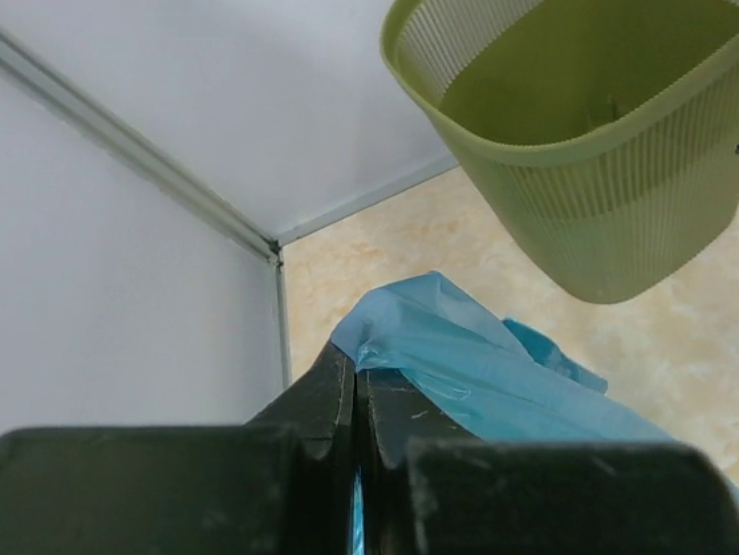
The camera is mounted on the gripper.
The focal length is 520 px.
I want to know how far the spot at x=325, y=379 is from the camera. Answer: 0.102 m
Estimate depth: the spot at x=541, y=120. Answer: 0.591 m
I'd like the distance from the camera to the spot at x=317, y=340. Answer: 0.699 m
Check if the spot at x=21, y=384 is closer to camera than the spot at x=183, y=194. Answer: Yes
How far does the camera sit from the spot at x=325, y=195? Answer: 0.779 m
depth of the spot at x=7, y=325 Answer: 0.426 m
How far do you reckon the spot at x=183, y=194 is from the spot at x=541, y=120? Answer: 0.464 m
